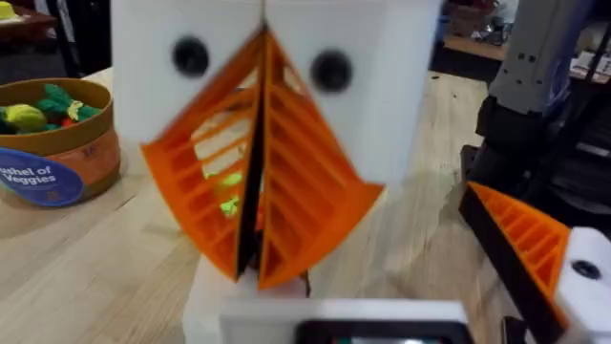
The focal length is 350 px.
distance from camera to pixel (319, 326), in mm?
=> 91 millimetres.
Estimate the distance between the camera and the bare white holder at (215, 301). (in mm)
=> 118 millimetres.
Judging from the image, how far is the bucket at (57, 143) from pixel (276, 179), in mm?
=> 310 millimetres.
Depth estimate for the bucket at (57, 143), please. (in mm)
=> 335 millimetres.
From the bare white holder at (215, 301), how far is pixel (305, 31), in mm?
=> 92 millimetres.
